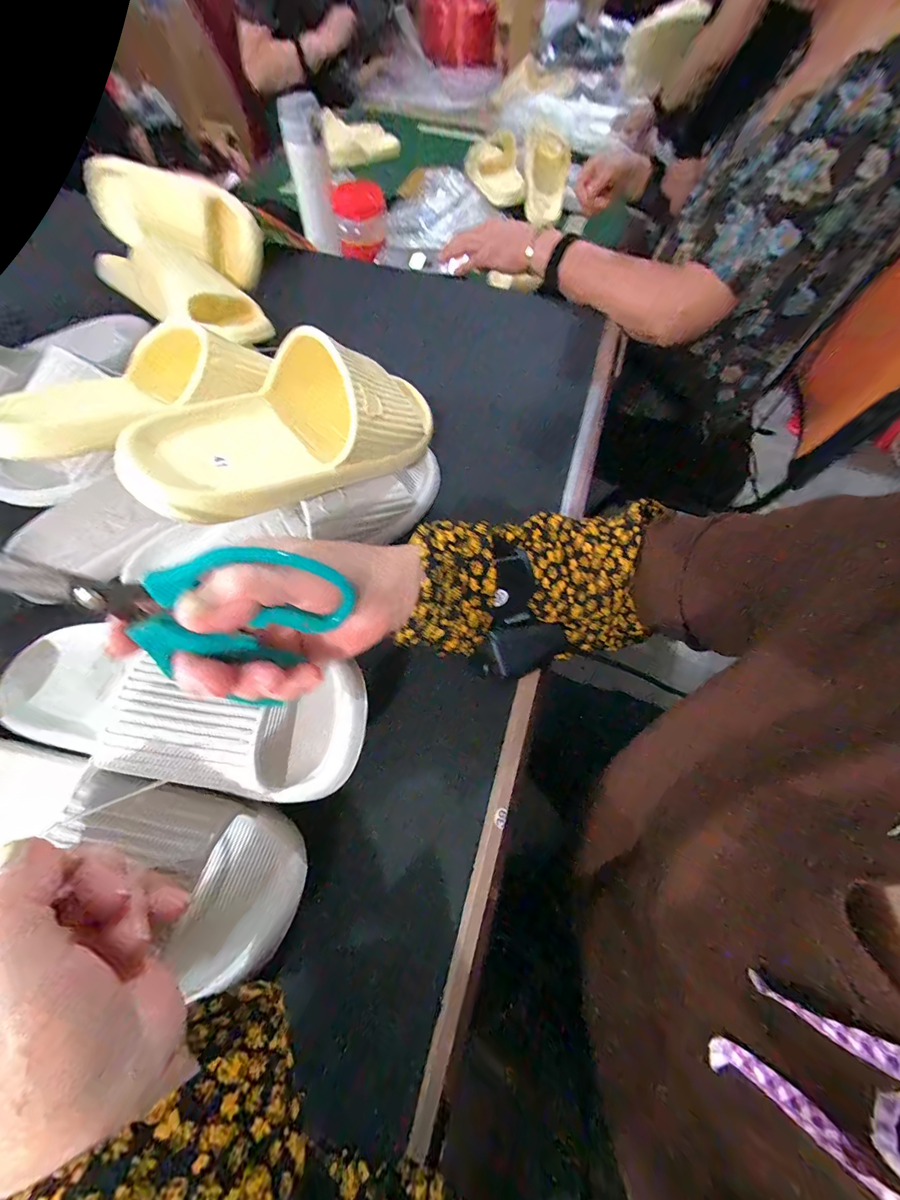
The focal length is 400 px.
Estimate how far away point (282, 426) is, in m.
0.272
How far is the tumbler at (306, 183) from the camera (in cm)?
68.0
